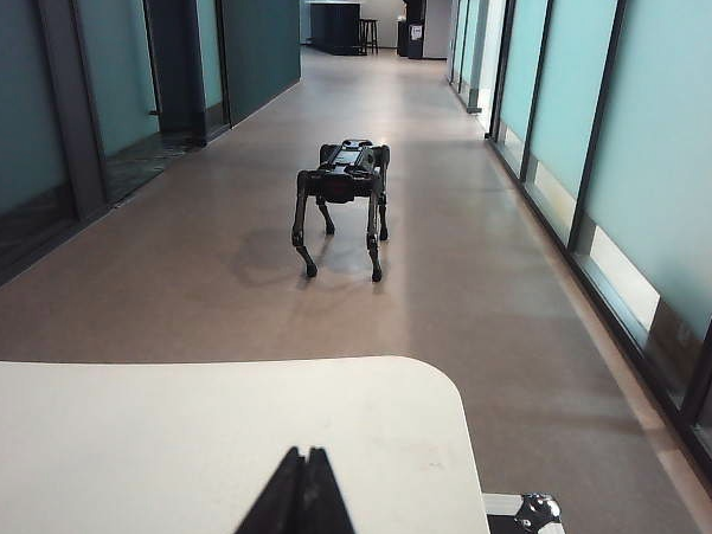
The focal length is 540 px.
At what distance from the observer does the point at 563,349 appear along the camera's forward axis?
5.953ft

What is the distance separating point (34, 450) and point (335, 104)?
547.7cm

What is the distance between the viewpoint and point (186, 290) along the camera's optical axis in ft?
7.021

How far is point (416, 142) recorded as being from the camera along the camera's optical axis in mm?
4480

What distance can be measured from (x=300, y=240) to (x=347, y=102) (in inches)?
150.11

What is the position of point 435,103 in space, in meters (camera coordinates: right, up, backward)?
(0.846, 1.742, -5.725)

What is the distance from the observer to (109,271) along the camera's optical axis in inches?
90.13

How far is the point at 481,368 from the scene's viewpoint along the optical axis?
170.6 centimetres

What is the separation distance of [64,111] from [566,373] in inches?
98.30

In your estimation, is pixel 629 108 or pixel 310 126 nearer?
pixel 629 108

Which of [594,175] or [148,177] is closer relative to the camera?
[594,175]

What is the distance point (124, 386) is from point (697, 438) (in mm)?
1442

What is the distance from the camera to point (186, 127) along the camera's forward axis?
4.305 metres

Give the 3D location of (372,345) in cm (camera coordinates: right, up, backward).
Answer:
(5.6, -26.3, -181.4)

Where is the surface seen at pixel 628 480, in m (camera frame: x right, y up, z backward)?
(0.655, -0.513, -1.301)

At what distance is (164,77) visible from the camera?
3822 millimetres

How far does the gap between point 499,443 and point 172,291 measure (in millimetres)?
1359

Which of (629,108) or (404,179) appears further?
(404,179)

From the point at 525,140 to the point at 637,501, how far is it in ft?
8.608

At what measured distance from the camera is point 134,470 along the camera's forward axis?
12.64 inches

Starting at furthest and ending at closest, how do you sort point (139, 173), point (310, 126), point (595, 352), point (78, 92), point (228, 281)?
point (310, 126) → point (139, 173) → point (78, 92) → point (228, 281) → point (595, 352)

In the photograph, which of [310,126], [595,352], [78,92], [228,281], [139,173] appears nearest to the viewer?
[595,352]

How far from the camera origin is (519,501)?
60.9 cm
